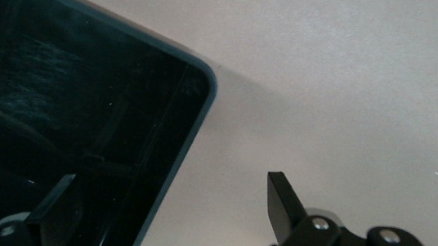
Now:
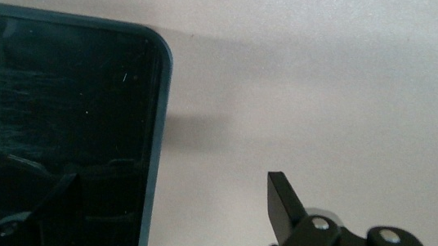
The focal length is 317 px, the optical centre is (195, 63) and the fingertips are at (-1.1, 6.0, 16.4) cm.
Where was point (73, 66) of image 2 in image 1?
[115, 62]
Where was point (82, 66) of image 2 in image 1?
[121, 65]
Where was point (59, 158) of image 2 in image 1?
[72, 136]
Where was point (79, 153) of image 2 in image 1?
[92, 136]
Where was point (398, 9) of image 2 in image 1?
[396, 96]
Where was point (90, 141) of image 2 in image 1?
[109, 130]
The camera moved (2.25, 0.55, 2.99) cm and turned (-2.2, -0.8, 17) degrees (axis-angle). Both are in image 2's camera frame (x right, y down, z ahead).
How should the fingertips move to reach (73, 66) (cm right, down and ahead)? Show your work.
In image 1: (115, 62)
Lens distortion: small
Corrected for the turn = (115, 62) rotated by (2.2, 0.8, -17) degrees = (121, 73)
Disparity in x = 121 - 73 = 48 px
Pixels from centre = 121 - 195 = -74 px
Depth = (focal length * move right - pixels from centre * move ahead) / disparity = (317 * 2.25 - (-74) * 2.99) / 48 = (713.25 - (-221.26)) / 48 = 934.51 / 48 = 19.5 cm
Right of the camera = (x - centre x) * depth / focal length = (73 - 195) * 19.5 / 317 = -7.5 cm
Down from the camera = (y - centre y) * depth / focal length = (66 - 63) * 19.5 / 317 = 0.2 cm
From the fingertips = (right, down, depth) - fingertips = (-7.5, 0.2, 19.5) - (-1.1, 6.0, 16.4) = (-6.4, -5.8, 3.1) cm
Between the fingers? no
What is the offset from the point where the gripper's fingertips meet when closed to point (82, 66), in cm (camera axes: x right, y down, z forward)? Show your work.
In image 1: (121, 65)
Lens distortion: small
Corrected for the turn = (121, 65) rotated by (2.2, 0.8, -17) degrees = (128, 74)
Disparity in x = 128 - 82 = 46 px
Pixels from centre = 128 - 195 = -67 px
Depth = (focal length * move right - pixels from centre * move ahead) / disparity = (317 * 2.25 - (-67) * 2.99) / 46 = (713.25 - (-200.33)) / 46 = 913.58 / 46 = 19.9 cm
Right of the camera = (x - centre x) * depth / focal length = (82 - 195) * 19.9 / 317 = -7.1 cm
Down from the camera = (y - centre y) * depth / focal length = (66 - 63) * 19.9 / 317 = 0.2 cm
From the fingertips = (right, down, depth) - fingertips = (-7.1, 0.2, 19.9) - (-1.1, 6.0, 16.4) = (-6.0, -5.8, 3.5) cm
Between the fingers? no
